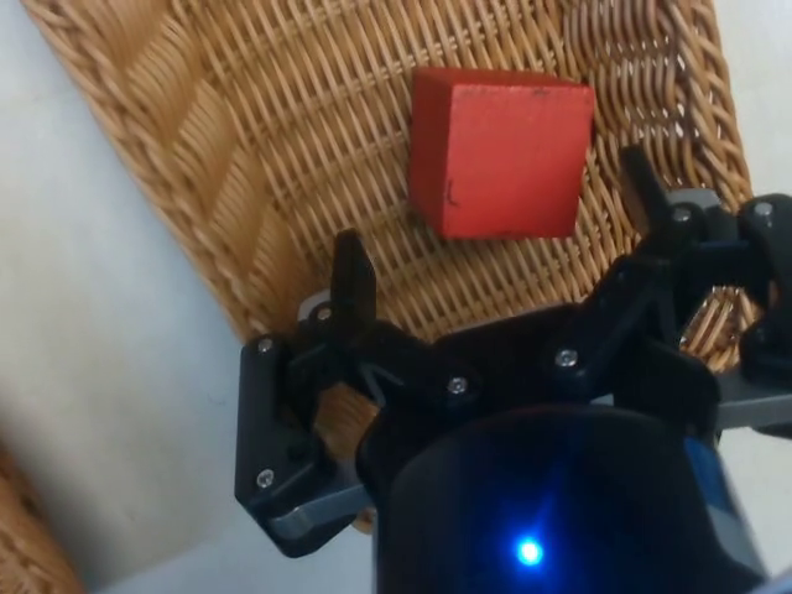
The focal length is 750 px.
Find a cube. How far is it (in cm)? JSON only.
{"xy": [500, 150], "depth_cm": 24.7}
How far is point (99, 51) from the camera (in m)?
0.212
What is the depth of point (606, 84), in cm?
28.8
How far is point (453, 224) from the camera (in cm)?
25.4
